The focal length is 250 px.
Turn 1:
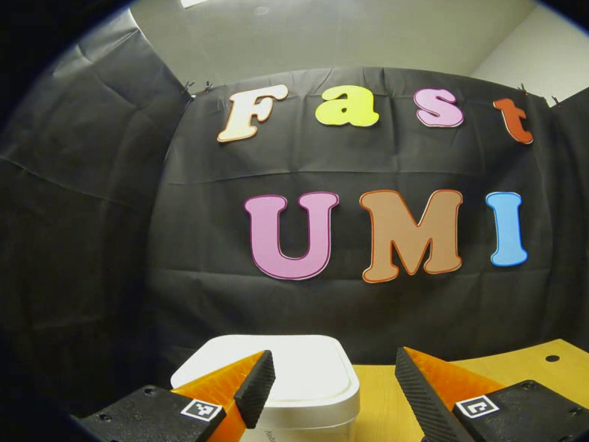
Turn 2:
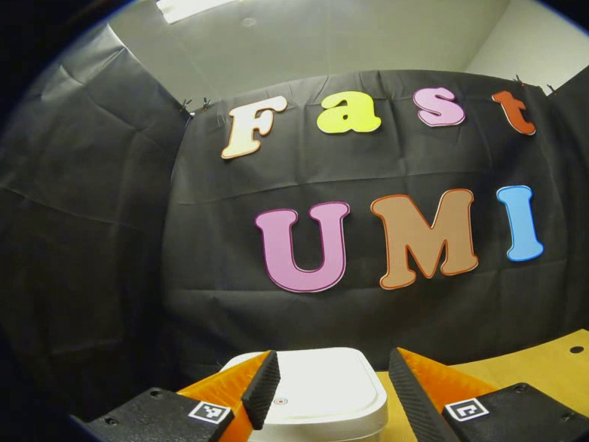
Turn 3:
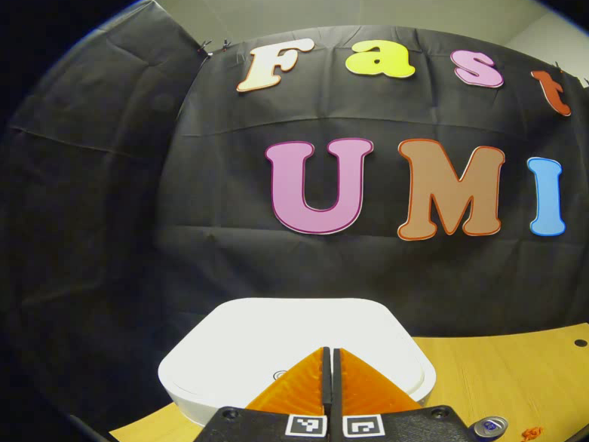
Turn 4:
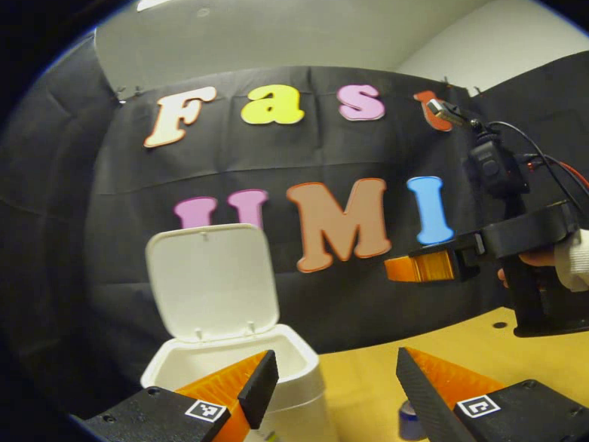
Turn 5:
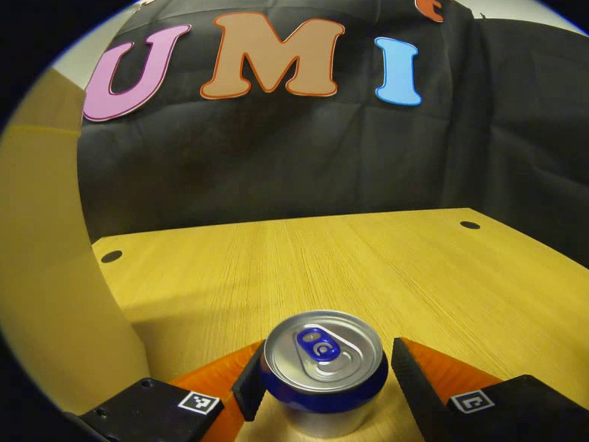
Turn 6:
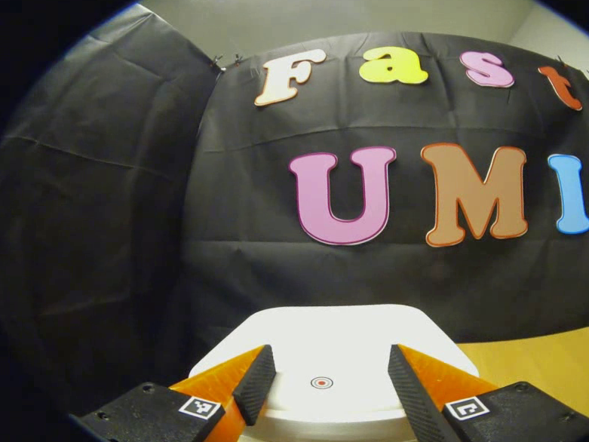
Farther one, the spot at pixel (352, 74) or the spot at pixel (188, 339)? The spot at pixel (188, 339).
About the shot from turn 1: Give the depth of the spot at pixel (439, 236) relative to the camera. 596 mm.
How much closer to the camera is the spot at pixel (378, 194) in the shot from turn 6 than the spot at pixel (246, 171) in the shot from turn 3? 107 mm.
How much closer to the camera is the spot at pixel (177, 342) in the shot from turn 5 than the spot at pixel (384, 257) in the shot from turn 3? 362 mm.
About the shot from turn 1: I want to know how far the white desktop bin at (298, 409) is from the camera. 156 mm.
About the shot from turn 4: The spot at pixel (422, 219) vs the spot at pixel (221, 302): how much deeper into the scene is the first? 397 mm.
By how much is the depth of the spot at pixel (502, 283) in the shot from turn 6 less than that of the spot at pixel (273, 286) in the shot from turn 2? 261 mm.
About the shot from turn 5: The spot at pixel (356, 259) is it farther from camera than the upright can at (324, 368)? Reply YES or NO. YES.
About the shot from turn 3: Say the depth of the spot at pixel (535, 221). 415 mm.
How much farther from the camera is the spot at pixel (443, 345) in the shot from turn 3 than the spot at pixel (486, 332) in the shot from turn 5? 272 mm.
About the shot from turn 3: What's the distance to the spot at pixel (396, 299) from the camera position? 572 mm.
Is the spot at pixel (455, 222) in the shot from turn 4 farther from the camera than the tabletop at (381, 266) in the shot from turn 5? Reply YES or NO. YES.
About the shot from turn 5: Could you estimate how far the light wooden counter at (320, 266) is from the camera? 358 mm.
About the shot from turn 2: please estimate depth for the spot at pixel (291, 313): 666 mm.
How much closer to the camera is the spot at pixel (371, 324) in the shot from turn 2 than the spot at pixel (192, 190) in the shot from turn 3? 125 mm.
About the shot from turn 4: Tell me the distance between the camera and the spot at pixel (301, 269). 691 mm.
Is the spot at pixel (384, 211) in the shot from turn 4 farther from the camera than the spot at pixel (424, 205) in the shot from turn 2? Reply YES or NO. YES.
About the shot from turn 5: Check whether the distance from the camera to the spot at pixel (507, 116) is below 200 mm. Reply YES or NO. NO.
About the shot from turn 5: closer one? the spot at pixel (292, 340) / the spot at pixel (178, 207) The spot at pixel (292, 340).
